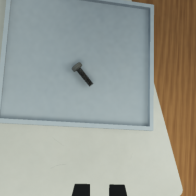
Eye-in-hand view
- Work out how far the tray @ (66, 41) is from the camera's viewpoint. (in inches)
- 14.9 in
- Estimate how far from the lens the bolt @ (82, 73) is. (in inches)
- 14.3 in
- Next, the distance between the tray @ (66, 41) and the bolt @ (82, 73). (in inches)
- 2.1 in
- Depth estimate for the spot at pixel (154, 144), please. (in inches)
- 15.0 in
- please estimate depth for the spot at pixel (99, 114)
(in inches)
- 14.5 in
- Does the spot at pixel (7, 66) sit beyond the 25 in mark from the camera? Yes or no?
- no
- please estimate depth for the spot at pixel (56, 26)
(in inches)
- 14.9 in
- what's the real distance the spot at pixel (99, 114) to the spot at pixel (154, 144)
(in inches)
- 3.6 in
